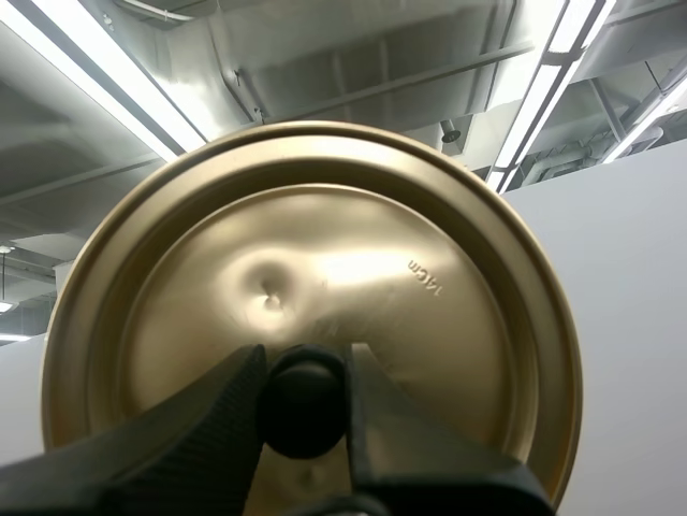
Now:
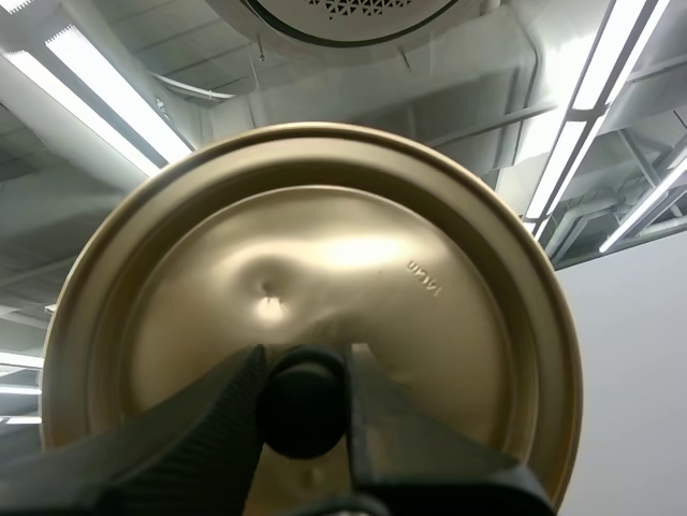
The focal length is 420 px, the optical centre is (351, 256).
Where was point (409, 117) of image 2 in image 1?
[382, 51]
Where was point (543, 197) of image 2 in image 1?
[513, 146]
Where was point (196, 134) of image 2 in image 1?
[150, 56]
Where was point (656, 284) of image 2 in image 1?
[620, 201]
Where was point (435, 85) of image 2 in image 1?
[410, 17]
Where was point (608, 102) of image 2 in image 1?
[584, 46]
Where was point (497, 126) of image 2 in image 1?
[472, 66]
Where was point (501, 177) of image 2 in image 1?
[474, 124]
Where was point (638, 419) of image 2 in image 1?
[591, 332]
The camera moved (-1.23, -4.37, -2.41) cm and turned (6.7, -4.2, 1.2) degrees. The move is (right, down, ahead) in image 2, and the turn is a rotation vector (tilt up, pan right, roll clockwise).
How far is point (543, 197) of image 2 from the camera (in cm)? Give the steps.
Same point in image 1: (513, 146)
Lens distortion: small
Corrected for the turn = (513, 146) rotated by (-6.7, 4.2, -1.2) degrees = (543, 191)
Parallax in y = 191 - 197 = -6 px, too small to triangulate
Depth: about 296.3 cm
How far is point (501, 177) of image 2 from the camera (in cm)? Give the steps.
Same point in image 1: (474, 124)
Lens distortion: small
Corrected for the turn = (474, 124) rotated by (-6.7, 4.2, -1.2) degrees = (502, 171)
Parallax in y = 171 - 177 = -6 px, too small to triangulate
Depth: about 313.5 cm
